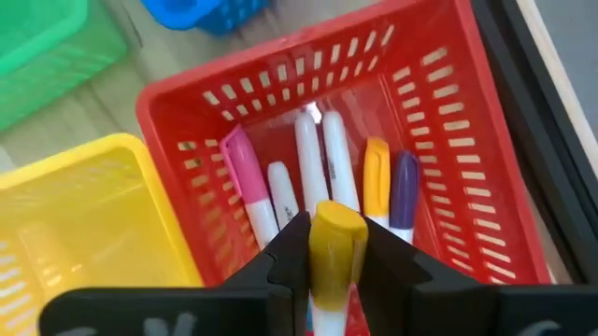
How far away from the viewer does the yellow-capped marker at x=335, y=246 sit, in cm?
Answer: The camera is 8.0cm from the yellow-capped marker at x=335, y=246.
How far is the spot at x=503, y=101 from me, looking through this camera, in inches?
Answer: Depth: 5.7in.
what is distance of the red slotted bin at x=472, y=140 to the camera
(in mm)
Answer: Depth: 114mm.
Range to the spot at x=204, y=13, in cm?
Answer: The camera is 9.4cm from the spot at x=204, y=13.
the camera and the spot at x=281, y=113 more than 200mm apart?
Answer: No.
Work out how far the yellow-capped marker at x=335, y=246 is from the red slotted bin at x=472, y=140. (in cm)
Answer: I get 7.3cm.
